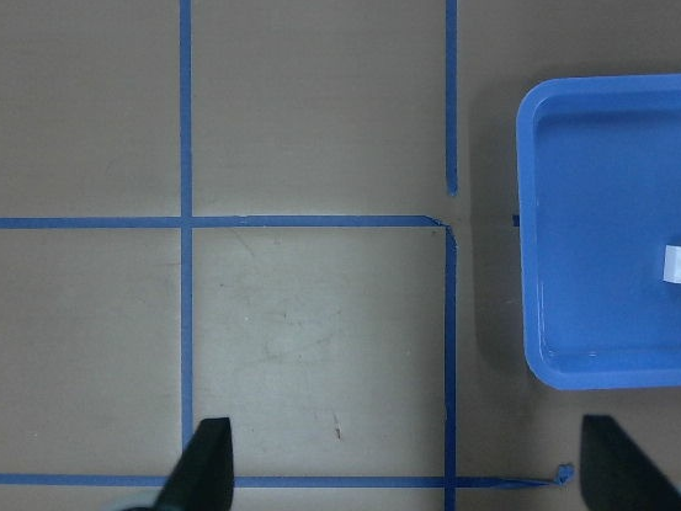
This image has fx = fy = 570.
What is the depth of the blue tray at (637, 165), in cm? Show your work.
Real span ~ 26.4 cm
Edges: (635, 77), (646, 386)
Span in the image = sqrt((646 - 635)**2 + (386 - 77)**2) = 309 px
Distance = focal length * real span / span in the image = 570 * 26.4 / 309 = 48.7 cm
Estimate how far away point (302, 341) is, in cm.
52.3
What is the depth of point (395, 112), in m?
0.519
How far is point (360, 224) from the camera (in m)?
0.520
